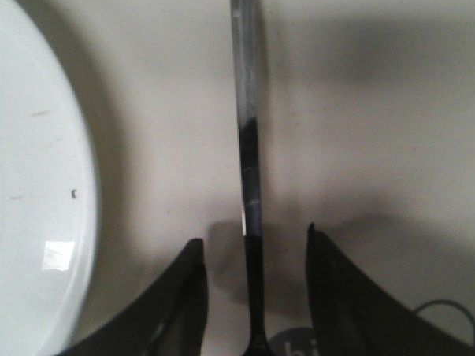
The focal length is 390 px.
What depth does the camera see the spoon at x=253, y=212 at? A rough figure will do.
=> 13 centimeters
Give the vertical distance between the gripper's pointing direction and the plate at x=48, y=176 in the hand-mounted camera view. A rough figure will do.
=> 2 centimeters up
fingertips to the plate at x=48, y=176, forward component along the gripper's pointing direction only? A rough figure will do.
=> 2 centimeters
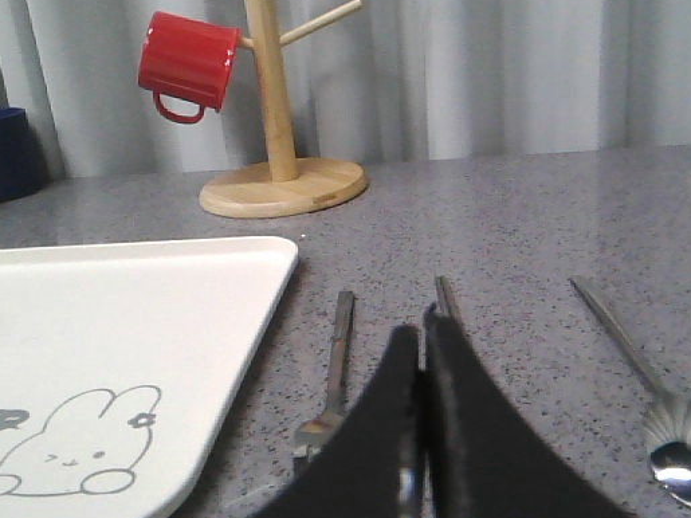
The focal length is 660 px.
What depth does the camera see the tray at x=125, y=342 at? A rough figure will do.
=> 36 centimeters
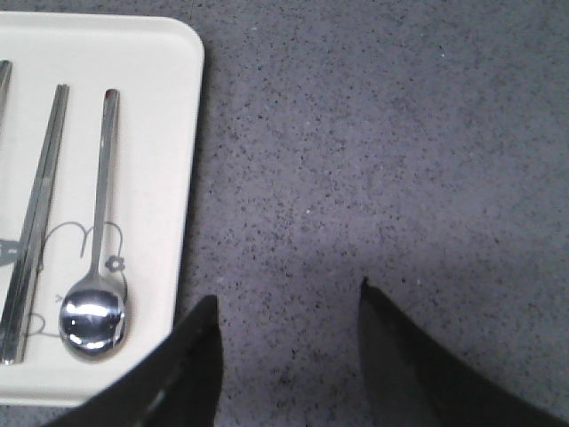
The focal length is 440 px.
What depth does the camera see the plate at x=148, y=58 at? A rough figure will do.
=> 33 centimeters
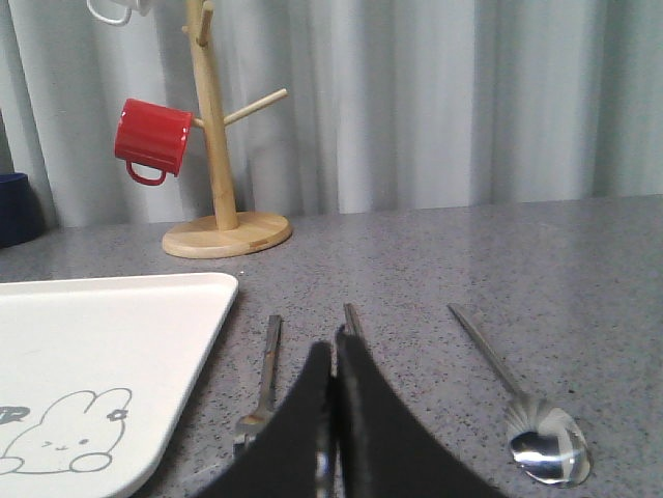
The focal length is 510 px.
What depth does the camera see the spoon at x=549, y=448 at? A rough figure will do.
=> 24 centimeters
